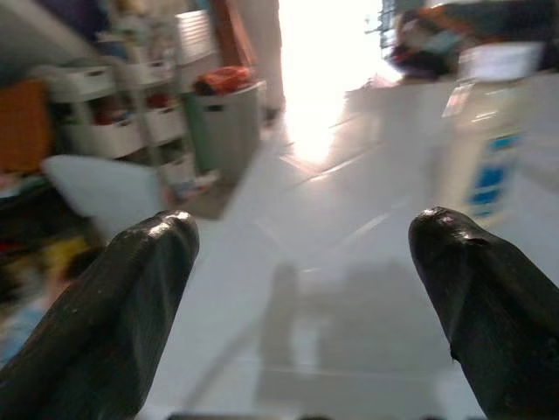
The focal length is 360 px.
how far between the spot at pixel (358, 187) and the spot at pixel (305, 267)
Report lengths in millimeters. Return JSON. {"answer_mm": 145}
Between the spot at pixel (139, 185) and the spot at pixel (298, 247), which is further from where the shot was taken? Return JSON. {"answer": "spot at pixel (139, 185)"}
Is the spot at pixel (305, 267) less than 500 mm from the camera? Return JSON. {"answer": true}
camera to the spot at pixel (358, 187) distance pls
Report lengths in millimeters. Return JSON. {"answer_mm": 385}
